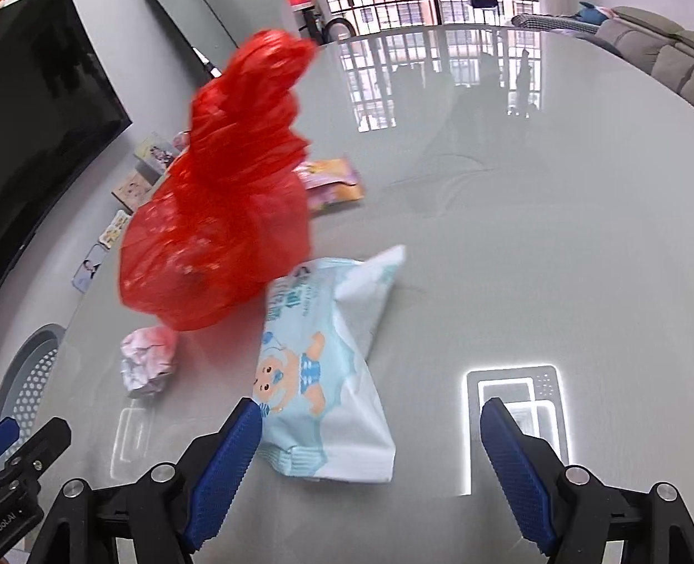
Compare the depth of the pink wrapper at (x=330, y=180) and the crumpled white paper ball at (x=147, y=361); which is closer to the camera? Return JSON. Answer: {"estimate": "crumpled white paper ball"}
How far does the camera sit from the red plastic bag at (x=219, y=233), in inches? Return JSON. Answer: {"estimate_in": 5}
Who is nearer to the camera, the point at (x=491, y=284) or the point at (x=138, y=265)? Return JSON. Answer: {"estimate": "point at (x=138, y=265)"}
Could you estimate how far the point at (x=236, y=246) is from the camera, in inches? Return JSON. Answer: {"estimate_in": 6}
